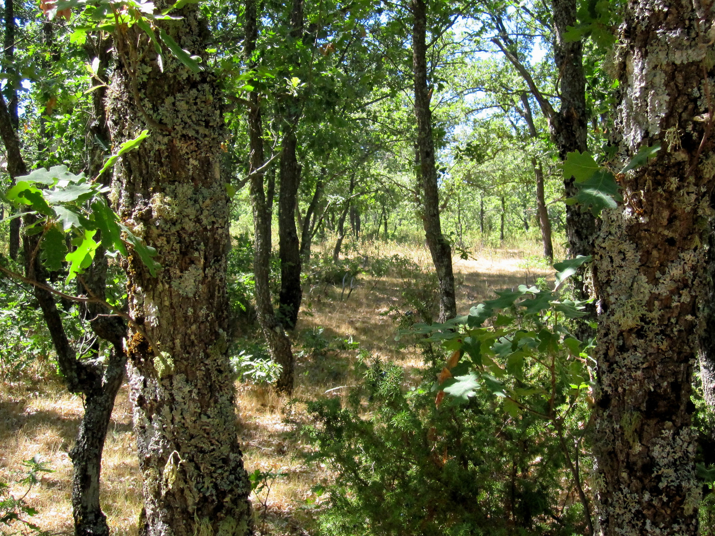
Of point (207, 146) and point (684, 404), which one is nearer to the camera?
point (684, 404)

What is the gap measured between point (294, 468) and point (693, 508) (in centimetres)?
409

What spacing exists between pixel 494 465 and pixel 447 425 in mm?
308

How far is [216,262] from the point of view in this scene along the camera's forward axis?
6.52ft

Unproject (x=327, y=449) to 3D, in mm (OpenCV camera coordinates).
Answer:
(-150, 939, 2828)

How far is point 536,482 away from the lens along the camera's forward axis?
8.71 ft

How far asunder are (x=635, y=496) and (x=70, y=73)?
15.3 ft

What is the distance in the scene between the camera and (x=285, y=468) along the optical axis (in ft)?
16.3

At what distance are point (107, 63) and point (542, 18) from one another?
5.22 metres

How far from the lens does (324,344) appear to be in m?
8.38

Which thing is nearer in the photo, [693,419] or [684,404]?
[684,404]

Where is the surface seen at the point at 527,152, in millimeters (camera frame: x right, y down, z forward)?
(2847, -1939, 8884)

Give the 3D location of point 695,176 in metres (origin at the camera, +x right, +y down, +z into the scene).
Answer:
(0.84, -0.23, 1.28)

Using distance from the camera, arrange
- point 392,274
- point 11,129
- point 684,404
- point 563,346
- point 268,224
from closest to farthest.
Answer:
point 684,404 → point 563,346 → point 11,129 → point 268,224 → point 392,274

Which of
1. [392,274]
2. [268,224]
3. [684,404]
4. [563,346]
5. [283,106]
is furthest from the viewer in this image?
[392,274]

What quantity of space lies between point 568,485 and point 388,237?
819 inches

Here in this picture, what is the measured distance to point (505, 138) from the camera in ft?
31.1

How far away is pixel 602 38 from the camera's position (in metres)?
1.48

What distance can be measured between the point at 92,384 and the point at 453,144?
1342 cm

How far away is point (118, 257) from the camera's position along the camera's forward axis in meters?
2.29

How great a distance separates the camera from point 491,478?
2679mm

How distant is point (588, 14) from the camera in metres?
1.55

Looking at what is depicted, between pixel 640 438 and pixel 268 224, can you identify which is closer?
pixel 640 438
